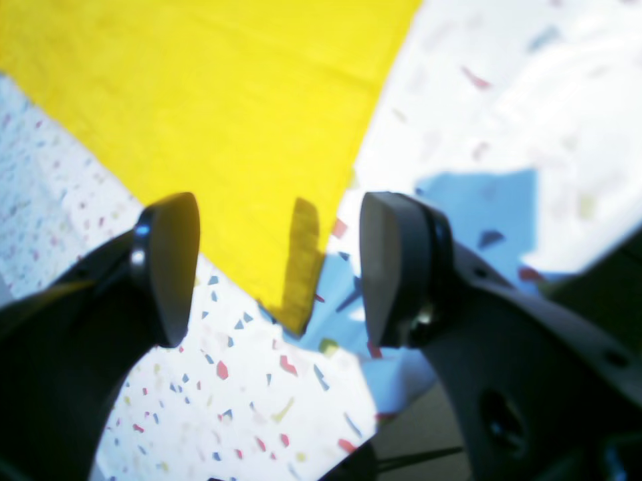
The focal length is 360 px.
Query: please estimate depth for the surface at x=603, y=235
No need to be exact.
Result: About 13cm.
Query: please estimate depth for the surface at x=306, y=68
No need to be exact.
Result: About 18cm.
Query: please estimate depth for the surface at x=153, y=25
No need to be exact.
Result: About 24cm.
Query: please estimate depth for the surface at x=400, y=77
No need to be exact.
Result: About 16cm.
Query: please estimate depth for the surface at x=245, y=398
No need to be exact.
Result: About 24cm.
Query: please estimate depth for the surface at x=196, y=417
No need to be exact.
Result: About 28cm.
